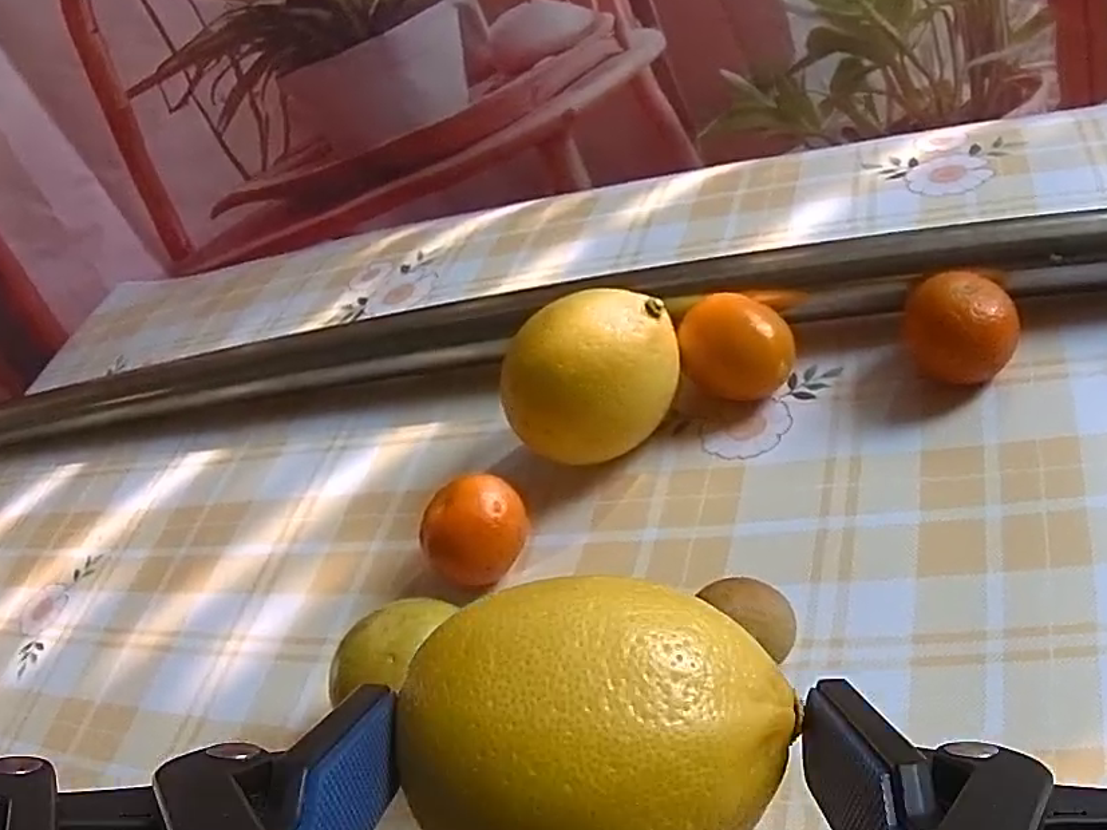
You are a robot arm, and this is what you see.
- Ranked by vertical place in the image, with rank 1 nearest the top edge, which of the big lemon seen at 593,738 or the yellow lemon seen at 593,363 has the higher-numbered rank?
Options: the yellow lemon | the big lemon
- the big lemon
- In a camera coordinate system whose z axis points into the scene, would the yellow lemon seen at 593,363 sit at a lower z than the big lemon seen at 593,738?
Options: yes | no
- no
